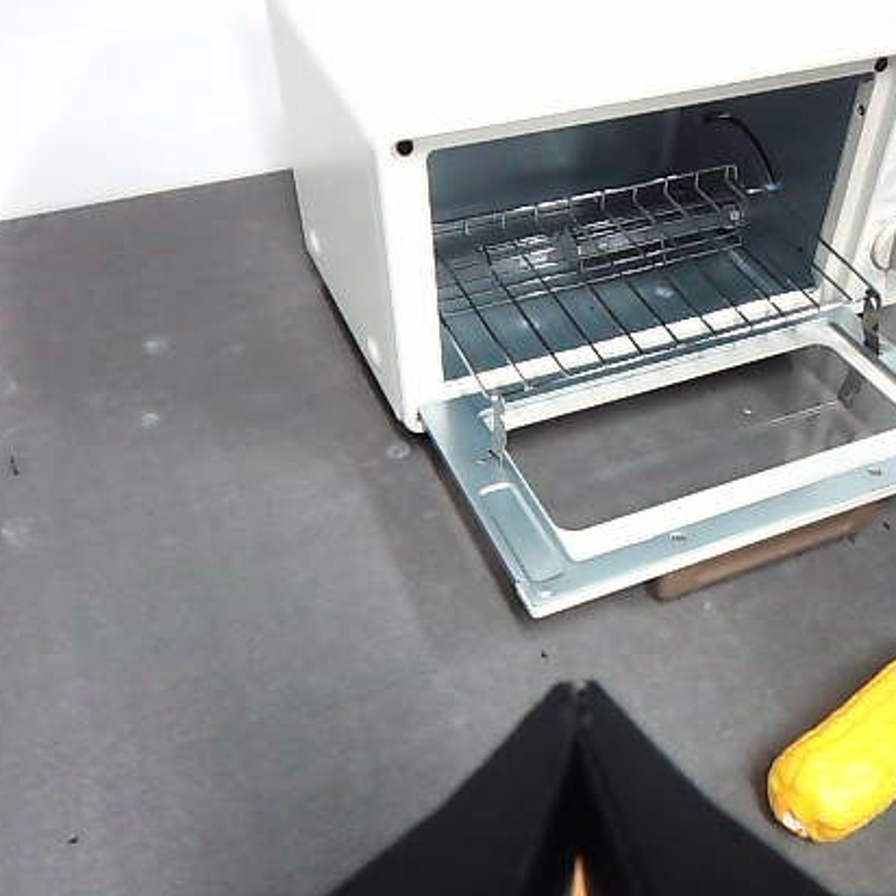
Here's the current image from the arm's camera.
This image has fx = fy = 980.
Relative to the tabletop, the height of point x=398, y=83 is 21 cm.
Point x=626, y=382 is 4 cm above the tabletop.
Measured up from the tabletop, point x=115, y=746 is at 0 cm.
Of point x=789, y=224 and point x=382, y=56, point x=382, y=56 is higher.
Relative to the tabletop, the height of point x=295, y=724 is 0 cm.
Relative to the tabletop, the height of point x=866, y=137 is 15 cm.
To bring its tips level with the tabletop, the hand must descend 30 cm.
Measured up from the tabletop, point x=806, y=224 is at 8 cm.
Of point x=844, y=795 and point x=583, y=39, point x=844, y=795 is lower.
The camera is 41 cm above the tabletop.
